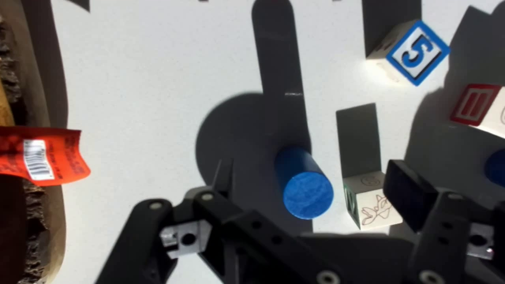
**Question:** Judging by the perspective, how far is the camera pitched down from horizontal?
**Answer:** 76°

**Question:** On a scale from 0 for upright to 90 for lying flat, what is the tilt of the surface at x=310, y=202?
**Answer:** 90°

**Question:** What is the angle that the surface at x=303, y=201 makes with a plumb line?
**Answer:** 90°

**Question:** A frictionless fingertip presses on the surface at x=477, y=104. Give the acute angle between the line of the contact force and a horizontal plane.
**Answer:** 1°

